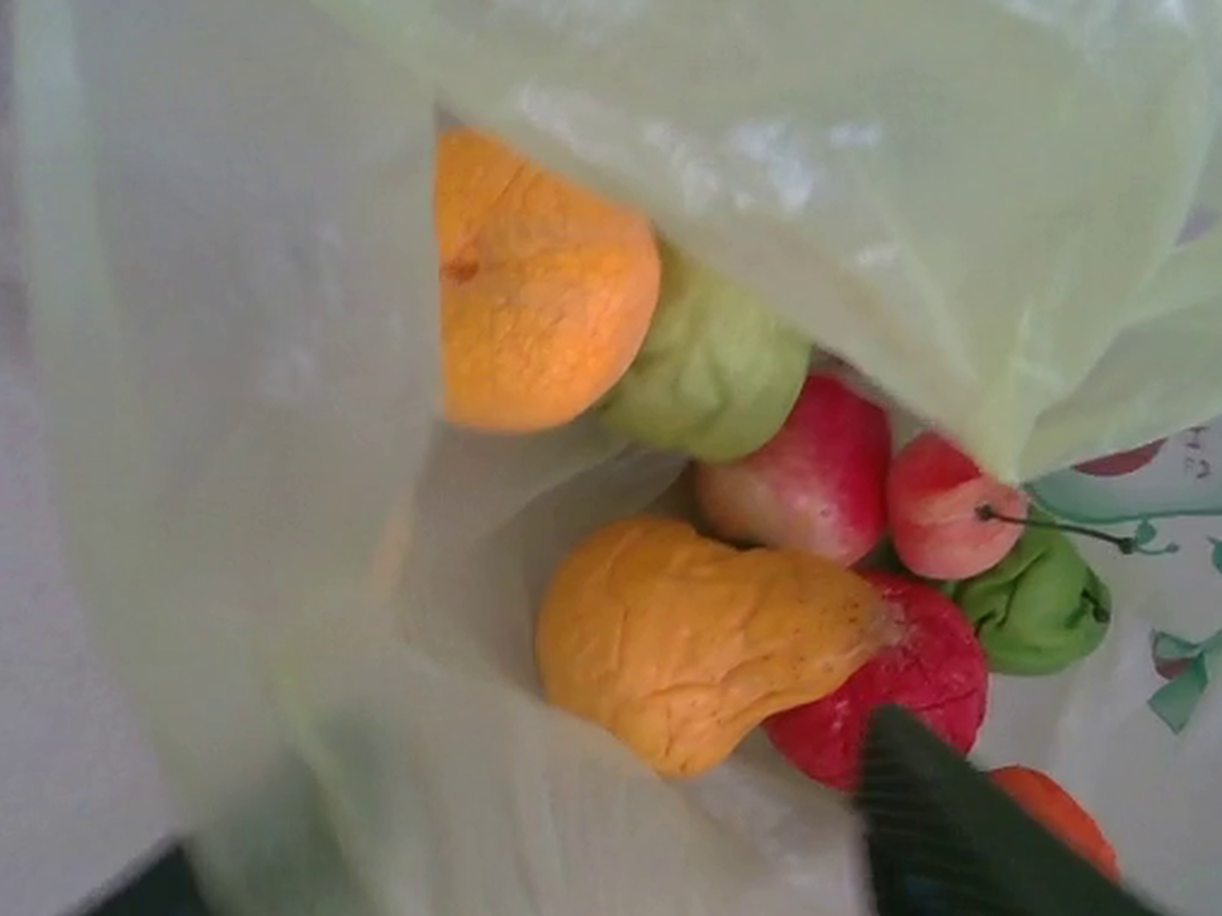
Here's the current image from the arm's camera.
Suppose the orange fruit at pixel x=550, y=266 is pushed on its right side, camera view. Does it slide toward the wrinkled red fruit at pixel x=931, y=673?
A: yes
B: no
B
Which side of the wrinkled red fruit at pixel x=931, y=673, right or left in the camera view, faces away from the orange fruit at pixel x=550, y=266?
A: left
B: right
B
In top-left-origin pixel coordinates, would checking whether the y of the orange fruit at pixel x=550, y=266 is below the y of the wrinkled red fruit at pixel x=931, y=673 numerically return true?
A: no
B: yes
B
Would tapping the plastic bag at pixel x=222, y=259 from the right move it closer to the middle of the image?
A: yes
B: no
B
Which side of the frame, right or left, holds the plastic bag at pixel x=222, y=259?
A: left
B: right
A
